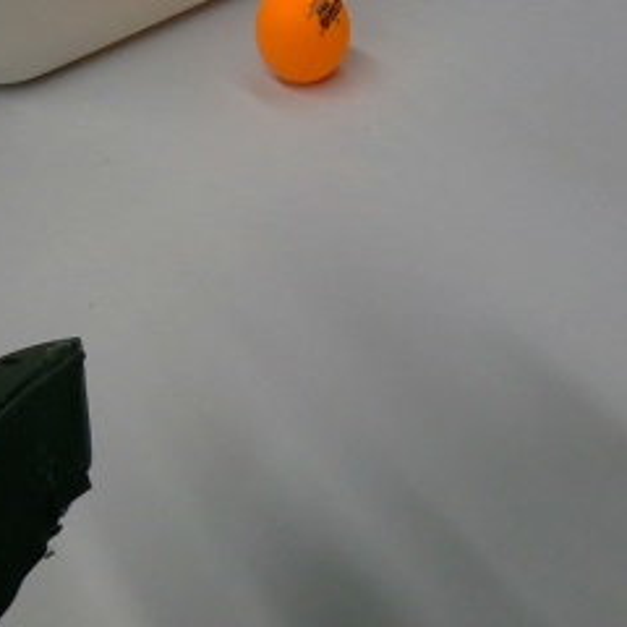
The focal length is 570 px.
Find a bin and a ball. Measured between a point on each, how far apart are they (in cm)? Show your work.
Bin: pixel (30, 32), depth: about 24.6 cm
Ball: pixel (304, 37), depth: about 22.6 cm
Gap in the image plane: about 12.0 cm
Depth gap = 24.6 - 22.6 = 2.0 cm
Straight-line distance = sqrt(gap in the image plane^2 + depth gap^2) = sqrt(12.0^2 + 2.0^2) = 12.2 cm
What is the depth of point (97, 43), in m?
0.267
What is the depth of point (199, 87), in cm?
25.6
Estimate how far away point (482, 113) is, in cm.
23.0
